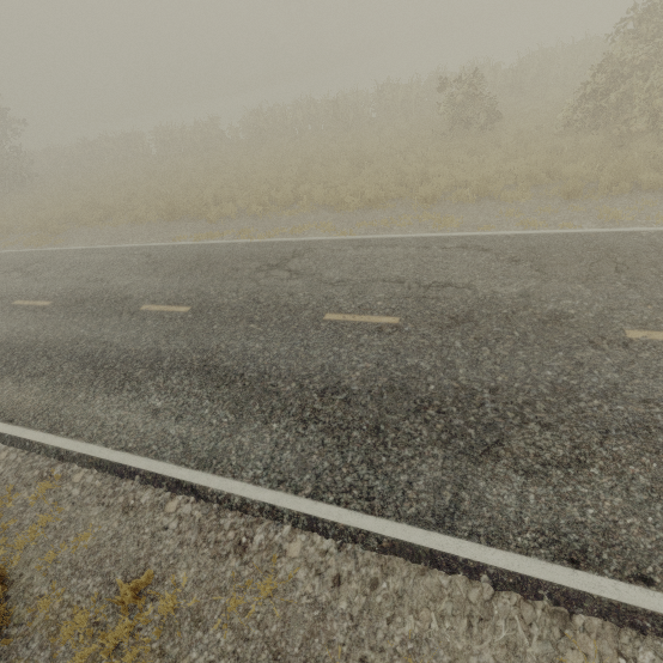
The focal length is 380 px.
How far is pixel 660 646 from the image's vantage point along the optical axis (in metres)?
3.17

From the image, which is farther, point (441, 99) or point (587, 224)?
point (441, 99)

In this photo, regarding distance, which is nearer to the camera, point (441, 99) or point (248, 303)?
point (248, 303)

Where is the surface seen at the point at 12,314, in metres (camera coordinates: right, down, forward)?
(-8.90, -0.47, 10.99)

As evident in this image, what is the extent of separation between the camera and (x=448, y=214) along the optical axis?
1016cm

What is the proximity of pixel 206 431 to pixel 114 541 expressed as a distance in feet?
5.94

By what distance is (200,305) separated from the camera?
9.05 m

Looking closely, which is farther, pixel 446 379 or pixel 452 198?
pixel 452 198

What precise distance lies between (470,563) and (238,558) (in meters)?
2.70

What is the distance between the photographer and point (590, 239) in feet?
25.8

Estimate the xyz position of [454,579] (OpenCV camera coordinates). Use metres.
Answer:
(1.29, 2.60, 3.89)

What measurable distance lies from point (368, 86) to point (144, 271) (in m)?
32.0

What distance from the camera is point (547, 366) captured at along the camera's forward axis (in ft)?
17.9

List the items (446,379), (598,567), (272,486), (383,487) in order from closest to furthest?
(598,567), (383,487), (272,486), (446,379)

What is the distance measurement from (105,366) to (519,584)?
316 inches

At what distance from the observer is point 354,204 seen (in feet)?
40.8

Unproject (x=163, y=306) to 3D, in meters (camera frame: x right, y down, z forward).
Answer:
(-4.05, -0.58, 9.40)

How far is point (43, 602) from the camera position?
4678 millimetres

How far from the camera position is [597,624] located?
11.0 feet

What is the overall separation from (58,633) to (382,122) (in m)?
21.4

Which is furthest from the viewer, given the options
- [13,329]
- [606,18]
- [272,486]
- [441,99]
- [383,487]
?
[606,18]
